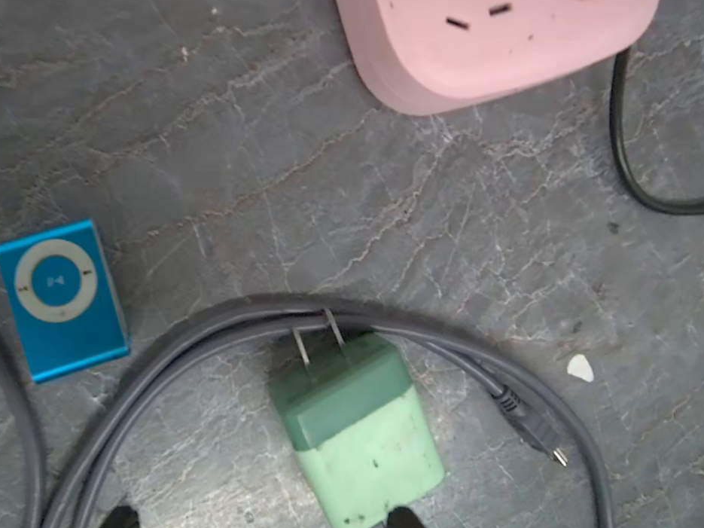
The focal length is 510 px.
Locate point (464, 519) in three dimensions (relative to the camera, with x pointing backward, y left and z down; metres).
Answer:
(-0.201, -0.039, 0.088)

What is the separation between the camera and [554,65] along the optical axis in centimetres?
16.4

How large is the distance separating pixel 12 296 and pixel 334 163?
0.353ft

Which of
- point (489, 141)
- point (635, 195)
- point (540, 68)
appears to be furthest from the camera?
point (635, 195)

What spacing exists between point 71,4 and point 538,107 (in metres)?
0.164

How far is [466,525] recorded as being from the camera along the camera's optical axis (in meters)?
0.201

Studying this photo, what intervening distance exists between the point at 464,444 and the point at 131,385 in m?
0.122

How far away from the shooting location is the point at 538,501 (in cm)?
21.2

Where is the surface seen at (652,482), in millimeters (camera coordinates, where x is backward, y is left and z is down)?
(-231, -116, 81)

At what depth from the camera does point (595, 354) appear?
0.712 ft

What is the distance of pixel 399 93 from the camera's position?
16.0 cm

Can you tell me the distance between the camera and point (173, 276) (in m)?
0.155

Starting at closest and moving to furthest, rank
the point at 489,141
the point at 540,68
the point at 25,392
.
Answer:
the point at 25,392 → the point at 540,68 → the point at 489,141

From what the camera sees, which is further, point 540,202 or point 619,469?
point 619,469

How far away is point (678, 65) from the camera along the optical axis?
0.222 metres

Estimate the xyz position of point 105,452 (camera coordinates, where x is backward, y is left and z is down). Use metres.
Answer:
(-0.146, 0.077, 0.055)

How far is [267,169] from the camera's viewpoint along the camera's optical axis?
0.538 feet

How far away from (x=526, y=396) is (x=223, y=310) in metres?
0.117

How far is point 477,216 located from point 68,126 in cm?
14.2

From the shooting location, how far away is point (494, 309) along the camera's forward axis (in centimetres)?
19.9

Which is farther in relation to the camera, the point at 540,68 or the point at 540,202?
the point at 540,202

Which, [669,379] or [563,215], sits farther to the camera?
[669,379]

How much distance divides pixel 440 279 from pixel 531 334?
0.139 feet
